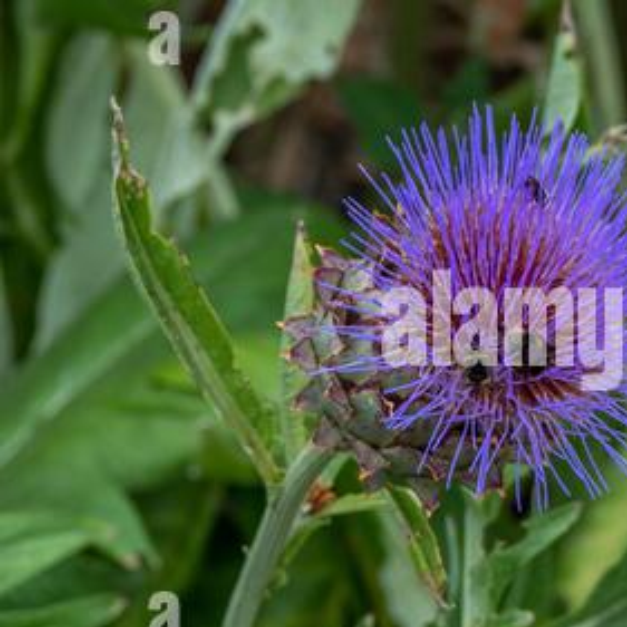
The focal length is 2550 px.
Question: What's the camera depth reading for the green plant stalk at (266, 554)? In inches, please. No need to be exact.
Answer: 25

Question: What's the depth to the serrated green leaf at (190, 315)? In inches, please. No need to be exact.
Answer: 24

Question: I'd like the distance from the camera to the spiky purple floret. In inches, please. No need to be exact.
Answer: 23

